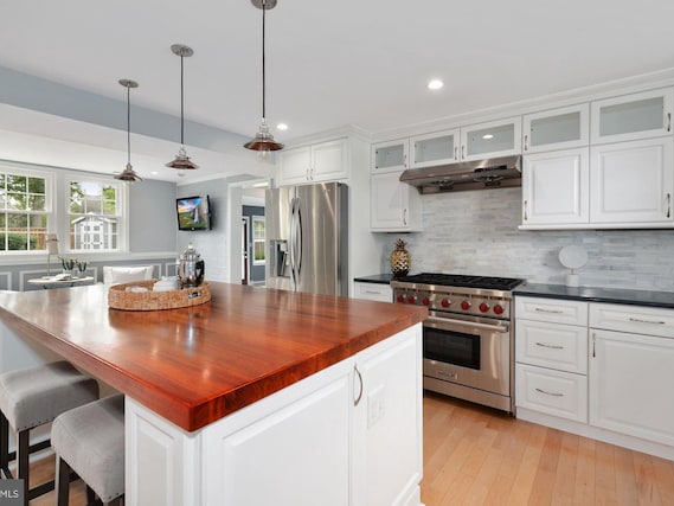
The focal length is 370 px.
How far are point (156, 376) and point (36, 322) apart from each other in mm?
876

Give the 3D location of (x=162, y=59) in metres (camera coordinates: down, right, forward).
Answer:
(-1.19, -1.08, 2.25)

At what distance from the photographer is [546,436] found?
8.46ft

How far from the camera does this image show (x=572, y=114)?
9.37 feet

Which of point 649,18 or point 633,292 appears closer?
point 649,18

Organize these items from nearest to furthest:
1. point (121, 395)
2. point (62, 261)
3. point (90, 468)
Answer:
point (90, 468)
point (121, 395)
point (62, 261)

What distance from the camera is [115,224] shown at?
20.1ft

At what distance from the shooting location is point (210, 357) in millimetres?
973

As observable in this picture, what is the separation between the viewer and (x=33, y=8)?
5.70 ft

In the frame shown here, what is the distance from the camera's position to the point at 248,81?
2559mm

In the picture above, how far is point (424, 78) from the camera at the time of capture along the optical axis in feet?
8.47

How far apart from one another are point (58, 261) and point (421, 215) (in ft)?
17.3

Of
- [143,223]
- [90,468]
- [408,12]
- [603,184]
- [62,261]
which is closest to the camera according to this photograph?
[90,468]

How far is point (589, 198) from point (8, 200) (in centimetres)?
677

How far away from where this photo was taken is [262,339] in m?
1.16

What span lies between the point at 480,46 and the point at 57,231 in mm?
6011

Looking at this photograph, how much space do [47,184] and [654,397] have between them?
715 cm

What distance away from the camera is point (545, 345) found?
2677 mm

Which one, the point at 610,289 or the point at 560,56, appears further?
the point at 610,289

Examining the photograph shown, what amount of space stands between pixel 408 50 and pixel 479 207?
5.87 feet

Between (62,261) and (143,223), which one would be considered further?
(143,223)

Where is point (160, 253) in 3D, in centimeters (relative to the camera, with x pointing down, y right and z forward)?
(0, -324, 665)

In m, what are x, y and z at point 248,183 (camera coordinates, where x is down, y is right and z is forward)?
(-1.08, -1.38, 5.68)
